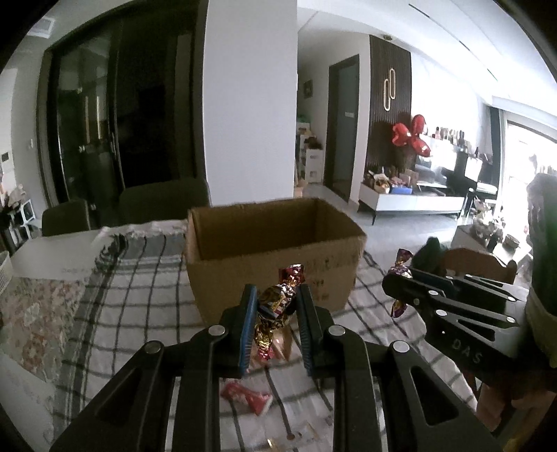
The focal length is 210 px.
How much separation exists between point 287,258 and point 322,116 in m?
3.661

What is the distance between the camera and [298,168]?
3.618 metres

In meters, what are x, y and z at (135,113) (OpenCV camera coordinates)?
(-0.997, -0.873, 1.087)

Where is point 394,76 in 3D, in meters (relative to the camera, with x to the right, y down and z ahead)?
(1.366, -1.839, 1.655)

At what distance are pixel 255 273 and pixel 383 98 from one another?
8.417 ft

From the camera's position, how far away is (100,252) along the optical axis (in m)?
0.460

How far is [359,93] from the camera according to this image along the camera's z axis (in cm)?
204.5

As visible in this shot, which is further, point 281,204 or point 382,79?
point 382,79

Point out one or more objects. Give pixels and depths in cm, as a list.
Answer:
- red-and-gold foil candy [276, 306]: 11.4 cm
- red wrapper [249, 402]: 19.1 cm
- checked tablecloth [139, 313]: 30.9 cm
- open cardboard box [272, 257]: 23.0 cm
- orange packet [283, 344]: 25.4 cm

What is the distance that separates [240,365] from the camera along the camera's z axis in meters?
0.063

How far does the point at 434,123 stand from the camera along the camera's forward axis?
2043mm

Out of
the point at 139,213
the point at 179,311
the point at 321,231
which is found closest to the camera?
the point at 179,311

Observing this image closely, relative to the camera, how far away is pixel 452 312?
0.097m

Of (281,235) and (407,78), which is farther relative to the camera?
(407,78)

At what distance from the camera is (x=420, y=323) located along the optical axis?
288 millimetres

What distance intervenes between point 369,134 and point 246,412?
2.584 m

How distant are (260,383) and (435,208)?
3.066 metres

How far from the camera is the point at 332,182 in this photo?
3325 millimetres
